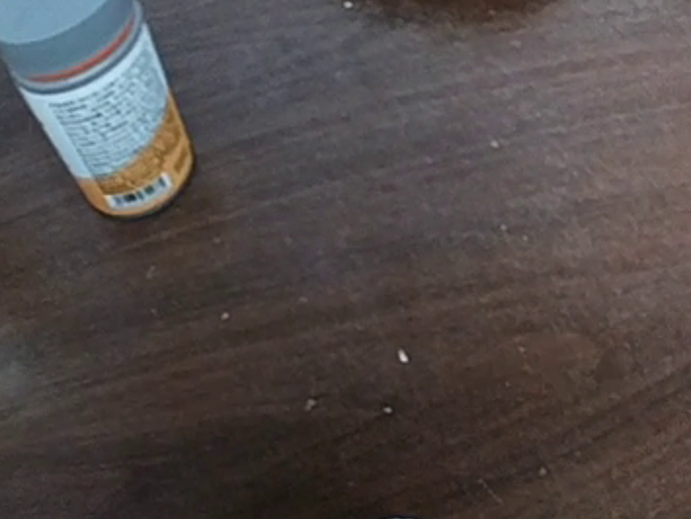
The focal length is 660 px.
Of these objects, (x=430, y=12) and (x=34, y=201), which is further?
(x=430, y=12)

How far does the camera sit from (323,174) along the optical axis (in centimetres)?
28.7

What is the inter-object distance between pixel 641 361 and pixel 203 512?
6.92 inches

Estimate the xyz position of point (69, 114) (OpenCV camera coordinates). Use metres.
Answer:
(-0.099, -0.052, 0.217)

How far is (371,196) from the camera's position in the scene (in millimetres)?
280

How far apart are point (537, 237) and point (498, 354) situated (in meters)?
0.056

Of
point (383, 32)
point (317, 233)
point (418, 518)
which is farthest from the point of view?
point (383, 32)

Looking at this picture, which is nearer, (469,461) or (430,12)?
(469,461)

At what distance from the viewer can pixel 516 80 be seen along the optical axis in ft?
1.012

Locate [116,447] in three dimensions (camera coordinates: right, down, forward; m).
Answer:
(-0.089, 0.070, 0.234)

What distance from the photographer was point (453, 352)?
9.61 inches

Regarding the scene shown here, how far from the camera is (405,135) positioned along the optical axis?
29.5 centimetres

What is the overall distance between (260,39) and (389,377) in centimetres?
19.2

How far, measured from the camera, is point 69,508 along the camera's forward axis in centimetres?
22.3

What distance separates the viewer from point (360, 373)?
0.796 feet

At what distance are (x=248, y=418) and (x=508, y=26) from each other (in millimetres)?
238

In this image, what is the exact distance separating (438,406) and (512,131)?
135 mm

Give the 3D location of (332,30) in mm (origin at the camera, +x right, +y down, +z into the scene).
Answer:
(-9, -120, 331)

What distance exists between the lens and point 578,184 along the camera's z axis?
27.8 centimetres

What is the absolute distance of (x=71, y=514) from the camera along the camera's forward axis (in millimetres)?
222

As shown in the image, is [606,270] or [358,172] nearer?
[606,270]

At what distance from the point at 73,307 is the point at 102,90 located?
0.097m

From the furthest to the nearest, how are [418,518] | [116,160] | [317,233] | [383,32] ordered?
[383,32] > [317,233] > [116,160] > [418,518]
